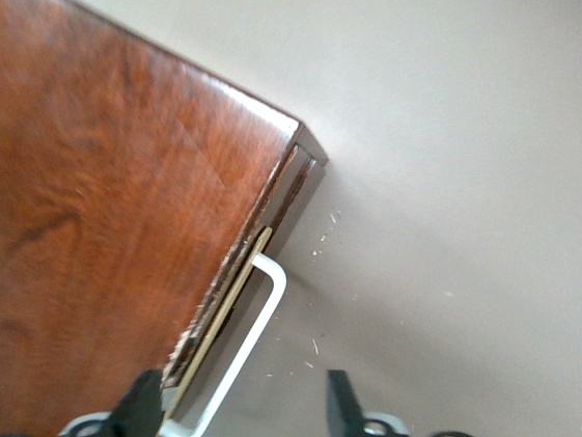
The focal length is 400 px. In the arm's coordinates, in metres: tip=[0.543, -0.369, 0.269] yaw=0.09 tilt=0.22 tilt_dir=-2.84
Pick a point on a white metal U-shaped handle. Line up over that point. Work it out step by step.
White metal U-shaped handle: at (178, 435)
Going straight down, the gripper lands at: (315, 262)
Error right in the picture ≈ -0.090 m
Error up in the picture ≈ -0.107 m
Picture right, in the arm's axes = (cos(yaw), sin(yaw)) = (cos(0.09), sin(0.09)) = (0.996, 0.090)
Picture up, in the arm's axes = (-sin(yaw), cos(yaw)) = (-0.090, 0.996)
Move = error right × picture right + error up × picture up = -0.090 × (0.996, 0.090) + (-0.107) × (-0.090, 0.996) = (-0.080, -0.115) m
Goal = tip + move = (0.543, -0.369) + (-0.080, -0.115) = (0.463, -0.484) m
Length of the move = √((-0.080)² + (-0.115)²) = 0.140 m
Lined up to begin with (within 0.02 m)? 0.140 ≥ 0.02, so no
